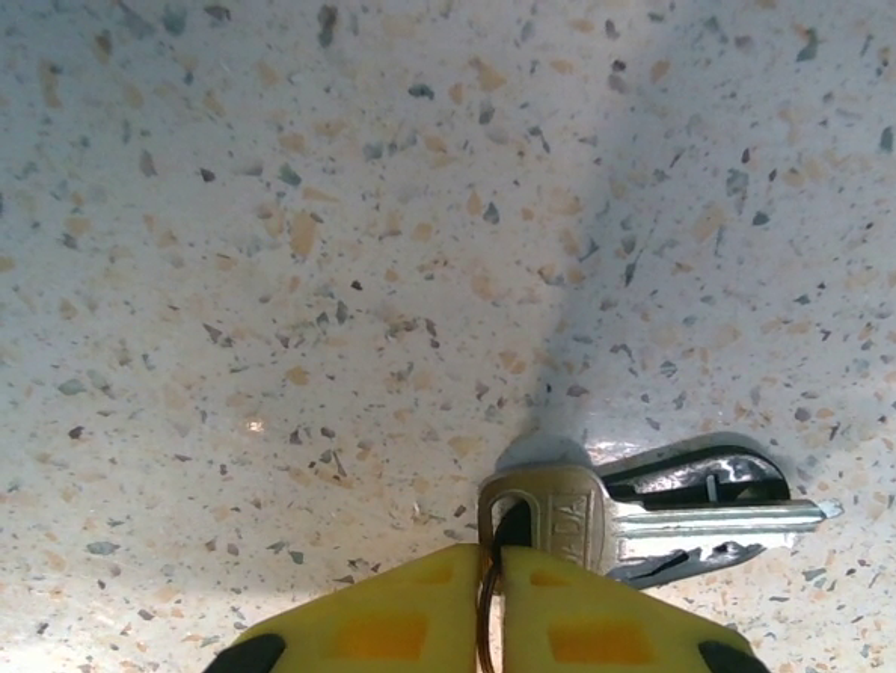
Input: In 'from the camera, the brass key at (x=561, y=521) is on the ___ of the dark glossy tag at (x=697, y=467)', which option is correct, right or left?
Output: left
Input: After turning this image a quarter turn counterclockwise, is the dark glossy tag at (x=697, y=467) above or below the brass key at (x=561, y=521)?
Output: above
